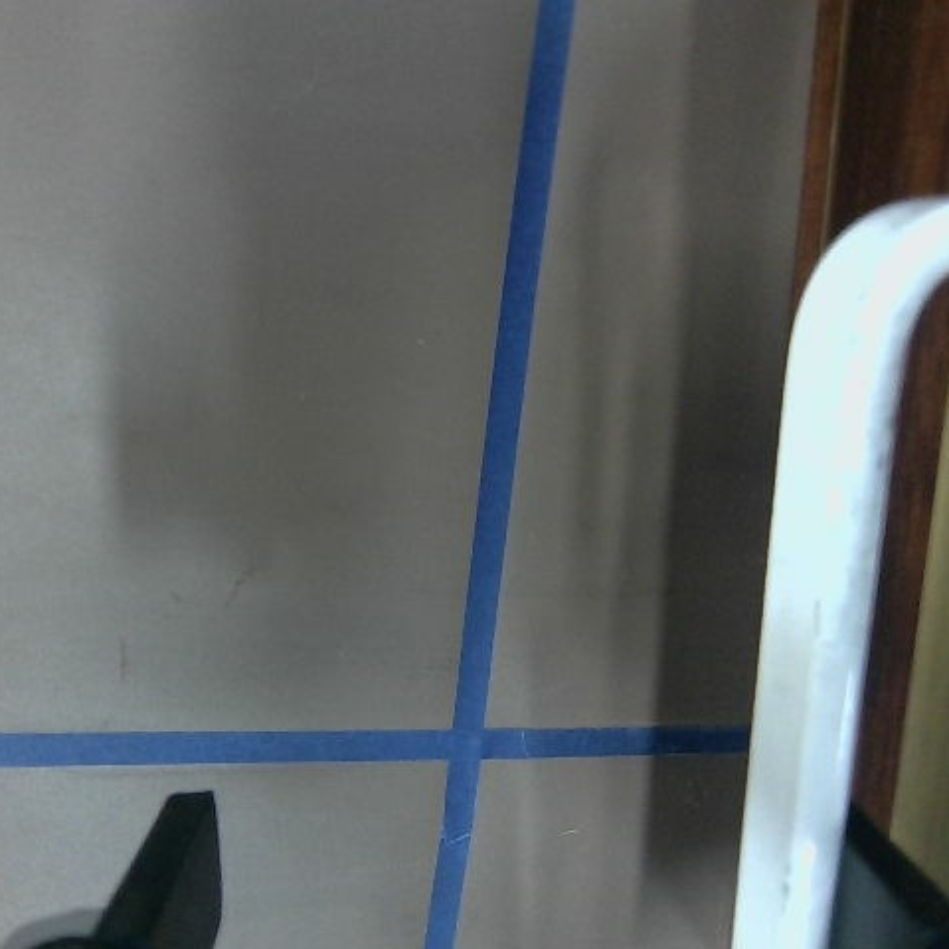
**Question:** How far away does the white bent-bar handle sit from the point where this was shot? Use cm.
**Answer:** The white bent-bar handle sits about 14.2 cm away.

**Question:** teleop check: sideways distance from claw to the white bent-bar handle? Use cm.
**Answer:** Around 5.8 cm to the right.

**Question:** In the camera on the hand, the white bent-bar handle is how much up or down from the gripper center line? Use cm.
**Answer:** Offset is 8.9 cm up.

